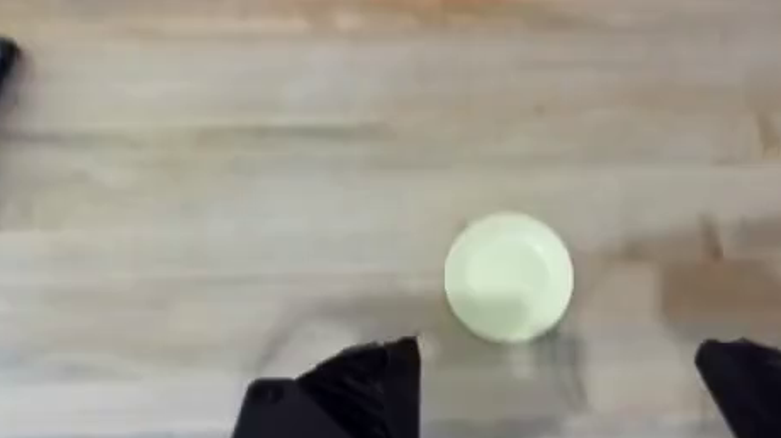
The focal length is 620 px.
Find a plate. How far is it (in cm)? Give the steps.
Pixel: (508, 275)
Edges: (508, 211), (508, 342)
Apparent size = 342 - 211 = 131 px
Physical size: about 11.8 cm
Depth = focal length * physical size / apparent size = 620 * 11.8 / 131 = 55.8 cm
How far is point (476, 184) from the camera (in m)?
0.564
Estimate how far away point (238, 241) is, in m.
0.556
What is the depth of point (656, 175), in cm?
56.8
